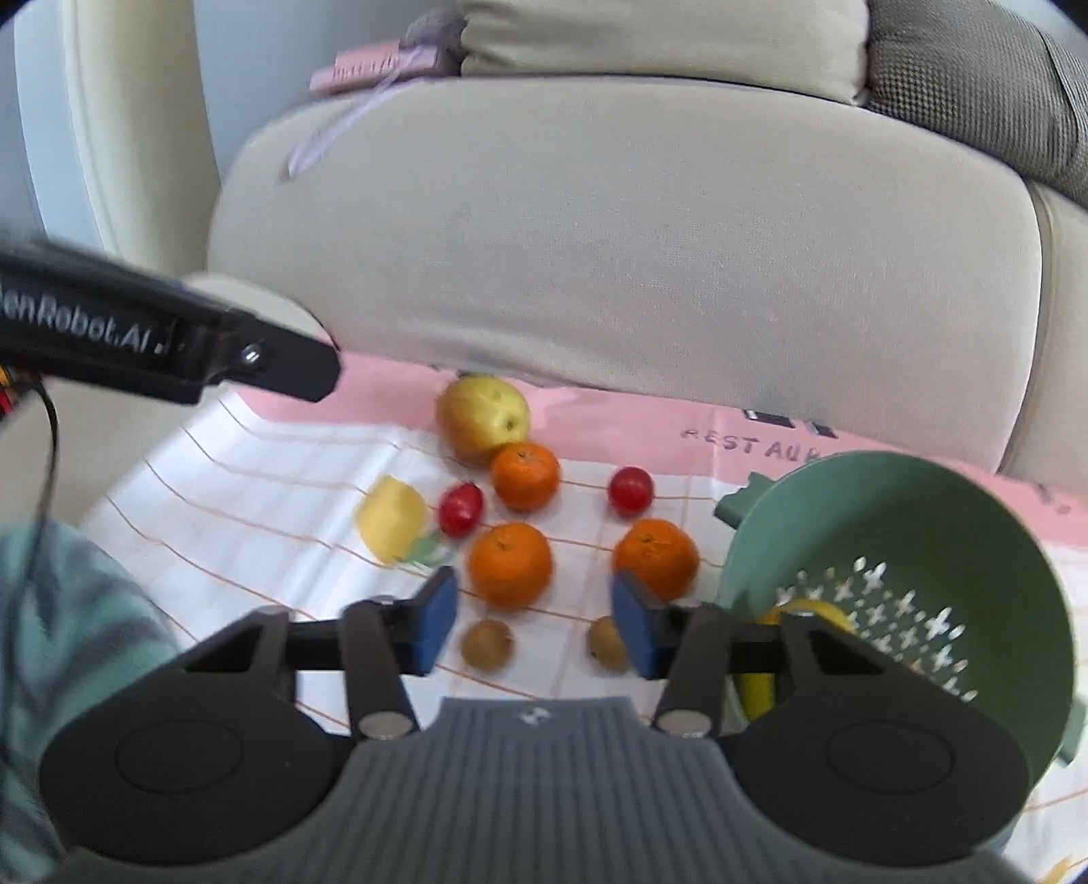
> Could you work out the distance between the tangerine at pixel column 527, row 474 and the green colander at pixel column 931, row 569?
approx. 10.2 inches
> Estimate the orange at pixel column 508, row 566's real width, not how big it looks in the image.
approx. 1.8 inches
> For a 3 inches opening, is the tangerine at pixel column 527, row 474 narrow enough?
yes
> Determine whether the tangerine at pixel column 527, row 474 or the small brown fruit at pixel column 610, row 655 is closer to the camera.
the small brown fruit
